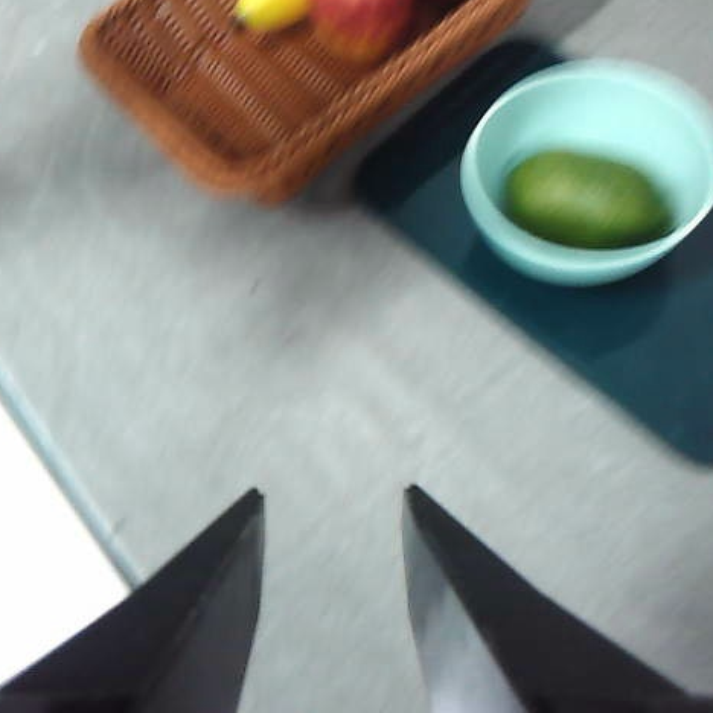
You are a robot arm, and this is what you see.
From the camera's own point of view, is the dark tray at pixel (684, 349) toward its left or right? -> right
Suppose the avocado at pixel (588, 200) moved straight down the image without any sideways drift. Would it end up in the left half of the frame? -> no
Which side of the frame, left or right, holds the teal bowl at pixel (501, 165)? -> right
